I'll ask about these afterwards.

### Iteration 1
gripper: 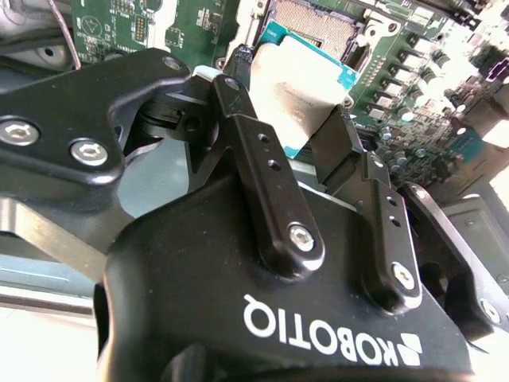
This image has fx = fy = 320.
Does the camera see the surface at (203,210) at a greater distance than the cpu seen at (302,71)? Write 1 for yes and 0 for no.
0

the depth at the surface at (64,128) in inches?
2.4

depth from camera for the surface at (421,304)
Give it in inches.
2.8


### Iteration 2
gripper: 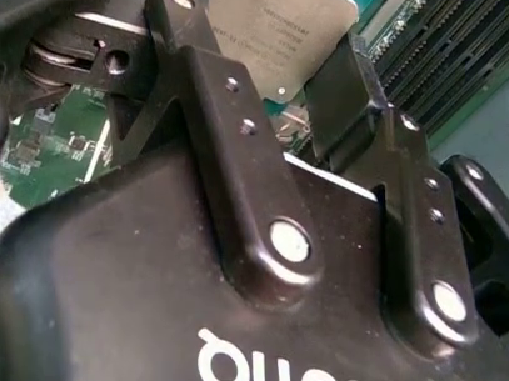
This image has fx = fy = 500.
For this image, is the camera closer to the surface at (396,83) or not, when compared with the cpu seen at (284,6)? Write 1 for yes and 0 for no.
0

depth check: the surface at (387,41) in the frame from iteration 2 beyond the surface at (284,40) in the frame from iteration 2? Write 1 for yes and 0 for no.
1

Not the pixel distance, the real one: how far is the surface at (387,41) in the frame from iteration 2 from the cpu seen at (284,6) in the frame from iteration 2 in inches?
1.9


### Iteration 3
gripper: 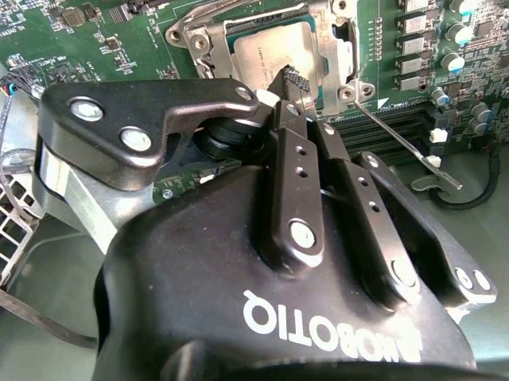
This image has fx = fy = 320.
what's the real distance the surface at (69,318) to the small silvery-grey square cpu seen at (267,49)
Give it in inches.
8.0

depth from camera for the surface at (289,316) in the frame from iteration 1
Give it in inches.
2.1


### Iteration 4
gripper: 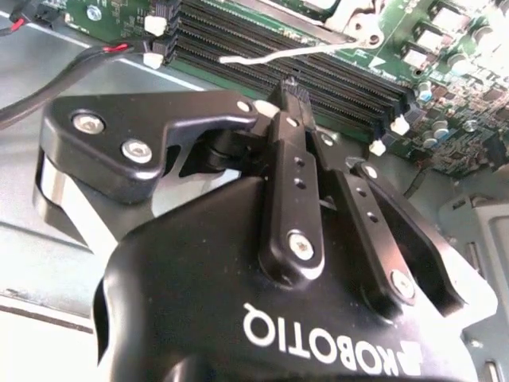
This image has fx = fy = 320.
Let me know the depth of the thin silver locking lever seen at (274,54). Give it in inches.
6.6

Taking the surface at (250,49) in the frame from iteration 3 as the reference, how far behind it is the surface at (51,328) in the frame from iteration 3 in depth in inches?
1.0

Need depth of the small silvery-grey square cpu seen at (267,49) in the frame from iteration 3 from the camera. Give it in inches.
6.1


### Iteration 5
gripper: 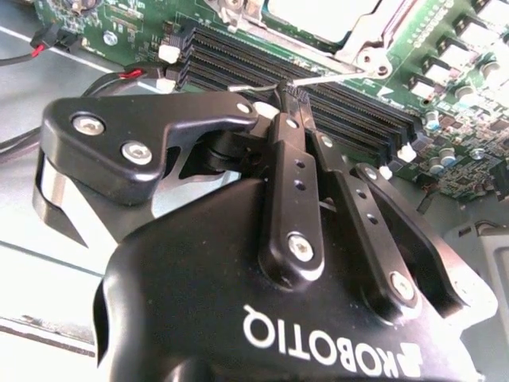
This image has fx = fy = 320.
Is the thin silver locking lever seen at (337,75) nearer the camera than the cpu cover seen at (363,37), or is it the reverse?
cpu cover

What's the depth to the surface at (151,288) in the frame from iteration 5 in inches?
2.0

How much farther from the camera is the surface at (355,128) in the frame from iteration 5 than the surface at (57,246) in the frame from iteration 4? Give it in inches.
2.7

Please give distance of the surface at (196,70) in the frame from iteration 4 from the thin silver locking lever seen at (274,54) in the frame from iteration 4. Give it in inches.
2.1

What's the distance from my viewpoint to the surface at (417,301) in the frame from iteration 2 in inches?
2.7

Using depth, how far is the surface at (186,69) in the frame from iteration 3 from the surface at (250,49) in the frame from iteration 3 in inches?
1.5

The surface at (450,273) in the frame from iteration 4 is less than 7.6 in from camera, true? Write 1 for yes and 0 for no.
1

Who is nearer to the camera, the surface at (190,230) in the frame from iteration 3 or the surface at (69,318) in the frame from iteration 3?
surface at (190,230) in the frame from iteration 3

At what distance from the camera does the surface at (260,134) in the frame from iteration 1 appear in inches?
3.2

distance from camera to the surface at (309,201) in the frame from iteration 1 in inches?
3.1

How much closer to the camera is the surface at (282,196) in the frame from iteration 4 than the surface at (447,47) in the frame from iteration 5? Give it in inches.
2.7

